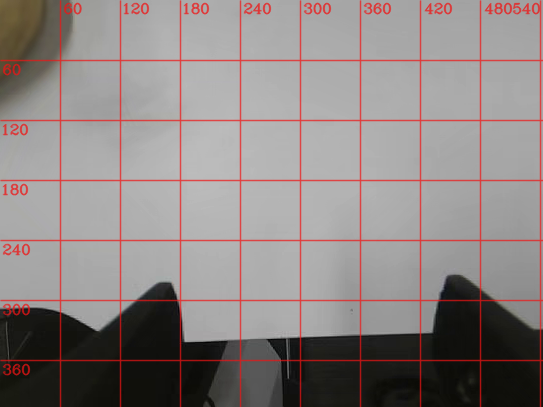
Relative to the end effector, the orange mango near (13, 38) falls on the left.
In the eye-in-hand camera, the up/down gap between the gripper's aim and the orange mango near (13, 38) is 0.055 m up.
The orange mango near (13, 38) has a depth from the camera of 0.242 m.
